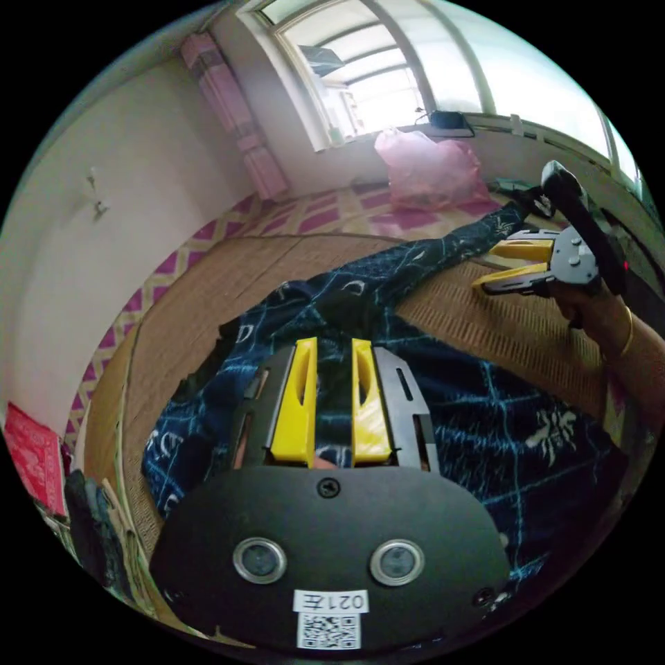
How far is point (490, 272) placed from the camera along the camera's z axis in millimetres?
302

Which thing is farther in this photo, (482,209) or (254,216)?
(254,216)

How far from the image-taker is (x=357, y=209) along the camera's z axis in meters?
0.77

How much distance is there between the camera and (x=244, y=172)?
1.39m

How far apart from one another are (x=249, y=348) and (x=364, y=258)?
1.111 feet

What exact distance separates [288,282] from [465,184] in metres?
0.73

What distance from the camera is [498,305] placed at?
25.9 cm

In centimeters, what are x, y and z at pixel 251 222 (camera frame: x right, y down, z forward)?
(-75.7, -106.5, 150.3)

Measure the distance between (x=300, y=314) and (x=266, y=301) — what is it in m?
0.15

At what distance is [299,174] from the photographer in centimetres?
127.6

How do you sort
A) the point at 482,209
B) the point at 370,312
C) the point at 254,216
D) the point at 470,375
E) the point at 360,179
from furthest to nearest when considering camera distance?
the point at 254,216 → the point at 360,179 → the point at 482,209 → the point at 370,312 → the point at 470,375

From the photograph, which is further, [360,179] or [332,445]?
[360,179]

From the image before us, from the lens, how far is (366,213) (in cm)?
70.5

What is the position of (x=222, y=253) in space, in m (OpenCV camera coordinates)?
(-0.788, -0.602, 1.154)

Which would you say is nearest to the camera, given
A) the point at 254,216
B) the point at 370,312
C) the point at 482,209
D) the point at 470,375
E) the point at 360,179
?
the point at 470,375

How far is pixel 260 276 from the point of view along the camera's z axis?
2.044ft

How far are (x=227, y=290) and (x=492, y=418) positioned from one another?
82.0cm

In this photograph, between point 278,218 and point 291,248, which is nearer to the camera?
point 291,248

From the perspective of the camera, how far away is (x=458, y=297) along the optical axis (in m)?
0.30

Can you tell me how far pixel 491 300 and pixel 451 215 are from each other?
16.64 inches

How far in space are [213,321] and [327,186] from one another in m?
1.37

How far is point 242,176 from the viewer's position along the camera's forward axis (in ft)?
4.58

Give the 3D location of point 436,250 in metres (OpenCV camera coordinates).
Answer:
(0.215, -0.187, 0.353)
